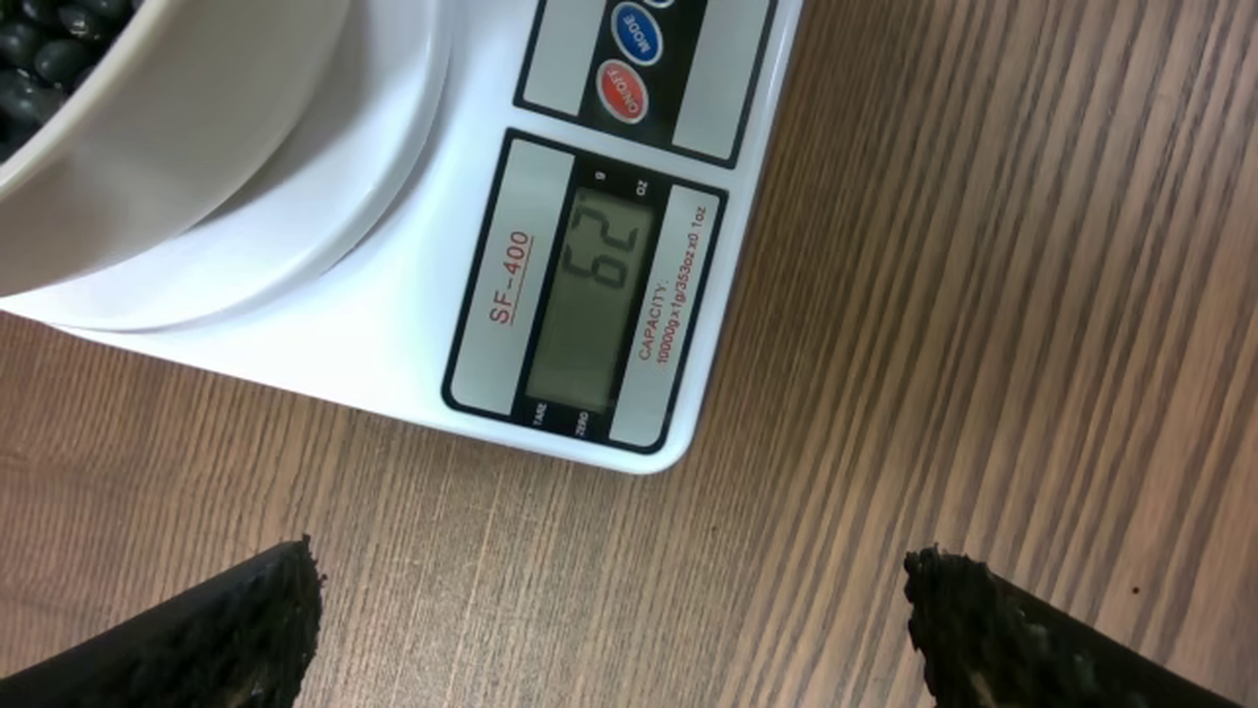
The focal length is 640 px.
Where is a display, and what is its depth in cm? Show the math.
Position in the image: (604, 248)
Edges: (566, 404), (616, 197)
Span in the image = sqrt((616 - 566)^2 + (404 - 197)^2) = 213 px
Real span ≈ 5.1 cm
Depth = focal length * real span / span in the image = 640 * 5.1 / 213 = 15.3 cm
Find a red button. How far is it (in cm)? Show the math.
Position in the image: (622, 89)
Edges: (599, 68), (645, 114)
Span in the image = sqrt((645 - 599)^2 + (114 - 68)^2) = 65 px
Real span ≈ 1.5 cm
Depth = focal length * real span / span in the image = 640 * 1.5 / 65 = 14.8 cm
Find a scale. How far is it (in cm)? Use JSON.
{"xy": [460, 268], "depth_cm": 15.0}
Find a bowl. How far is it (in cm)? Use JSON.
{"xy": [181, 115], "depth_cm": 8.1}
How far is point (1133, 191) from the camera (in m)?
0.172
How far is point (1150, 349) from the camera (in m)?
0.173
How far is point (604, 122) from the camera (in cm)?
15.2
